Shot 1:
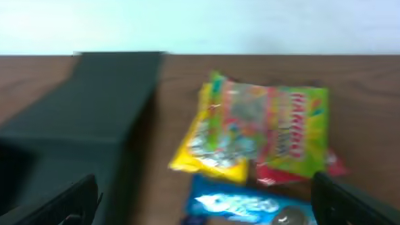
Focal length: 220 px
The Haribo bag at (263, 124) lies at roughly 0.326 metres from the camera.
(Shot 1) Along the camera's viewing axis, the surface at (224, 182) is 0.300 metres out.
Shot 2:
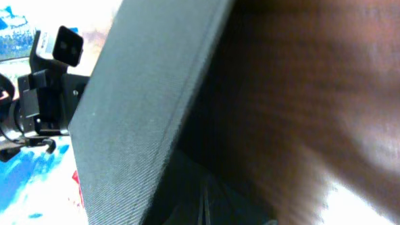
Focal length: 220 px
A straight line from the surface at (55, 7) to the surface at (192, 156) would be 0.983 metres long.
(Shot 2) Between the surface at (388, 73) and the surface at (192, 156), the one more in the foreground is the surface at (388, 73).
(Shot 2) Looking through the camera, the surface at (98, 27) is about 0.446 metres away.
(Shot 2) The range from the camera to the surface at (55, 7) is 0.843 metres.
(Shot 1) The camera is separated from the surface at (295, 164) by 0.298 metres.
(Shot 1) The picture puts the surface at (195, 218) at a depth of 0.289 metres.
